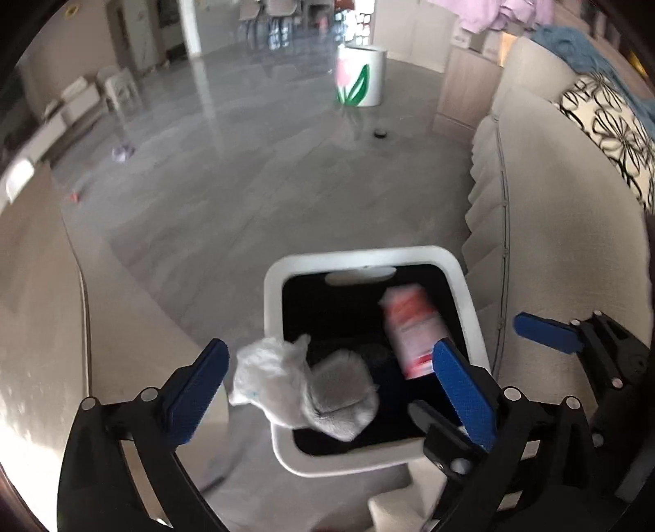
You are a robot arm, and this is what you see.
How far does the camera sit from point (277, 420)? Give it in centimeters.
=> Roughly 17.0 cm from the viewpoint.
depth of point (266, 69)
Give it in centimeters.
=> Maybe 136.4 cm.
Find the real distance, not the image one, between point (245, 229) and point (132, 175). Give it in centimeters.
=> Roughly 70.3 cm.
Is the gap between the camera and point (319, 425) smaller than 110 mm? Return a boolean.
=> False
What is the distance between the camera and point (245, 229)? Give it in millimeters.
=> Approximately 619 mm.
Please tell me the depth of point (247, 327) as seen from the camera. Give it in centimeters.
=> Point (247, 327) sits about 49.9 cm away.
